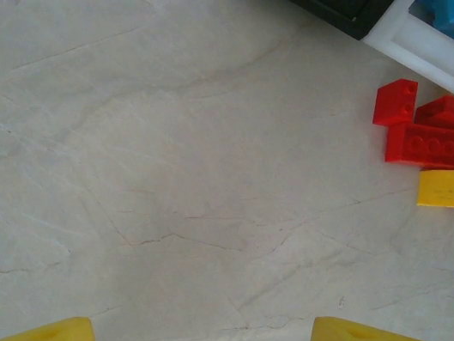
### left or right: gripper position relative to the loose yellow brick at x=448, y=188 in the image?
Left

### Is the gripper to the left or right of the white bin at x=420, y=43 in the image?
Left

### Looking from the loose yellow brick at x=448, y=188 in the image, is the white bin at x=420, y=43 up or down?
Up

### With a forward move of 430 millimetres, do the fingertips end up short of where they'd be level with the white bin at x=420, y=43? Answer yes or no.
No

